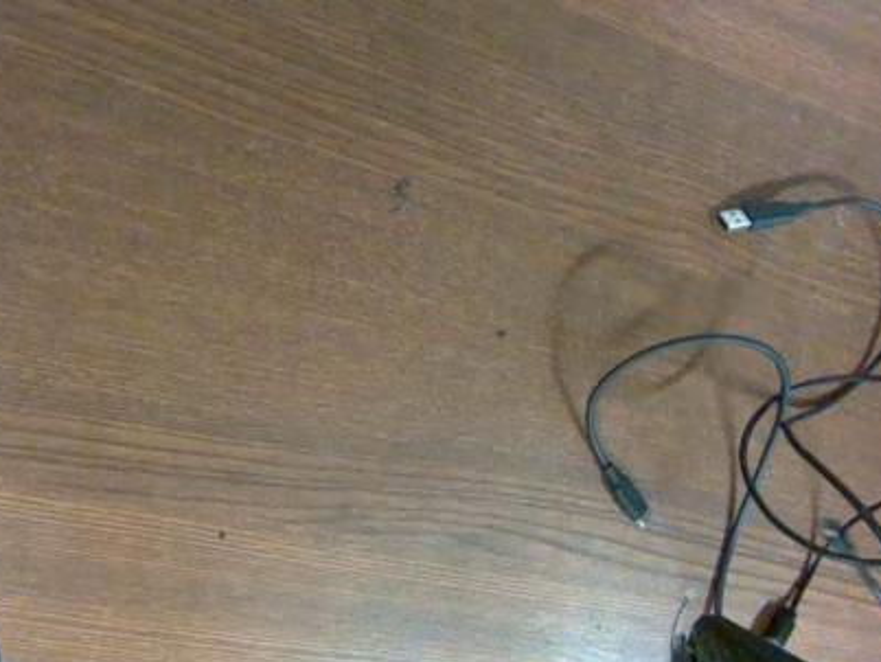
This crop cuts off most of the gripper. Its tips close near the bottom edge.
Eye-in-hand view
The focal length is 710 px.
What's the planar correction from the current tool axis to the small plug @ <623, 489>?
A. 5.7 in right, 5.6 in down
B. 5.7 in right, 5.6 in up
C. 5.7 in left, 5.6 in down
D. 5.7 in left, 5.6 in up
A.
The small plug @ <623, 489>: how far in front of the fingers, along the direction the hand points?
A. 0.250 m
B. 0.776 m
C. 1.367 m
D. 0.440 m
A.
